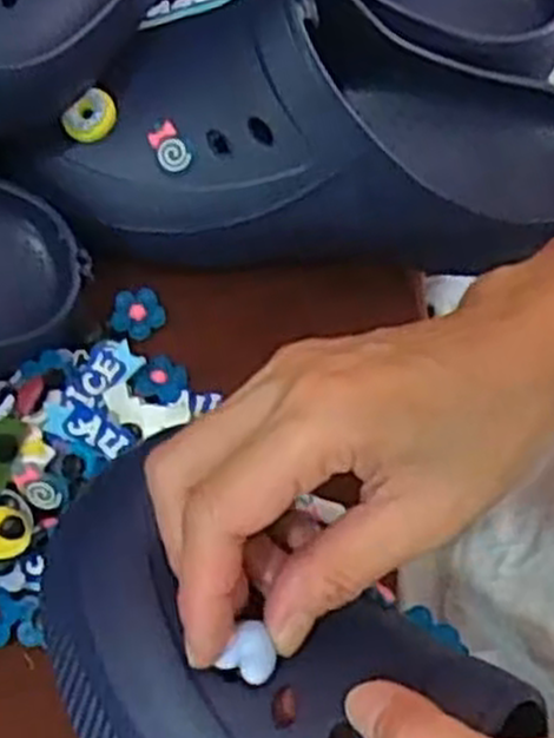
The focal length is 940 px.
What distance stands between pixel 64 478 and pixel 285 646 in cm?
15.3

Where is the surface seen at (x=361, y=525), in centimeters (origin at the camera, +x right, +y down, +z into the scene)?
(2.3, 4.4, 26.9)

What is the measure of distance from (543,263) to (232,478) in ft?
0.429

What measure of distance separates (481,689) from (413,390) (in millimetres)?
87

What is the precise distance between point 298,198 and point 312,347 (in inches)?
6.32

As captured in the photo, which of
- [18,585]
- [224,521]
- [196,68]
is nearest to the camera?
[224,521]

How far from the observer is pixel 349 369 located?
0.841 ft

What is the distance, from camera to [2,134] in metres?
0.402

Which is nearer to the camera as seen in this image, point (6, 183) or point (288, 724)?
point (288, 724)

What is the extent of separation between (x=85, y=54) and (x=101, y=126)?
0.111 ft

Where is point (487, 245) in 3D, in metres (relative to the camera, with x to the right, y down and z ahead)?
(0.095, -0.057, 0.443)

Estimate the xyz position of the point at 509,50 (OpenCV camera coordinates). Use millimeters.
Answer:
(111, -153, 464)

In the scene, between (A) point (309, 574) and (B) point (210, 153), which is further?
(B) point (210, 153)

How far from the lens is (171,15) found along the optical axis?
427mm

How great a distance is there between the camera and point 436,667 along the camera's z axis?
279mm

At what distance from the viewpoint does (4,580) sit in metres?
0.376

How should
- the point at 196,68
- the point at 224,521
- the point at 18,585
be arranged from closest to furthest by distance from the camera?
the point at 224,521
the point at 18,585
the point at 196,68

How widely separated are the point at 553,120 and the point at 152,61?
188mm

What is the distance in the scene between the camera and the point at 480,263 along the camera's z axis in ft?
1.485

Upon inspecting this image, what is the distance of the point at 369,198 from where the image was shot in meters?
0.417

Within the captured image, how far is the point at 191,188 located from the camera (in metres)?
0.415

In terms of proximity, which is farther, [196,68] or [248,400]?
[196,68]

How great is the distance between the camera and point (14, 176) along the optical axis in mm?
414
